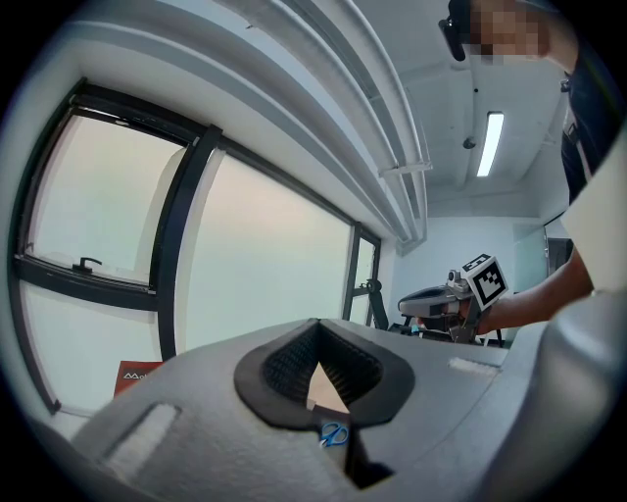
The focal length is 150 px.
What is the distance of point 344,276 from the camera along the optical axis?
1.72 metres

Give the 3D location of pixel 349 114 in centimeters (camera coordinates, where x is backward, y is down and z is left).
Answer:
(-62.5, -72.4, -18.4)

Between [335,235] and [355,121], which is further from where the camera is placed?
[335,235]

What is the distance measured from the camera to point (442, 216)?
2.52m

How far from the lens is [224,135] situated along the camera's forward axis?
24.83 inches

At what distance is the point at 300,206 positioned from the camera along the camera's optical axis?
1.18 meters

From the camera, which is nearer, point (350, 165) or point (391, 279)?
point (350, 165)

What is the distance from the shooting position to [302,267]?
1210 mm

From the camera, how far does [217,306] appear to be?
721mm

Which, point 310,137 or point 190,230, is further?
point 310,137

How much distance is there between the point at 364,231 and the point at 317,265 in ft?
3.04

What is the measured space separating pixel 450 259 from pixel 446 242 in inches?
13.68

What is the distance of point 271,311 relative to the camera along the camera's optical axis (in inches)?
39.09

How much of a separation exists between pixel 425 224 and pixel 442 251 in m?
1.05

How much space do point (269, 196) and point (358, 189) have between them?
0.74 meters

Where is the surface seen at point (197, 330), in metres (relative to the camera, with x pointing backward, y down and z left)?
(-0.625, 0.456, 0.648)

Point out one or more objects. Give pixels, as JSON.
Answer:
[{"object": "scissors", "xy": [333, 434]}]

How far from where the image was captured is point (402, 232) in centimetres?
254.0
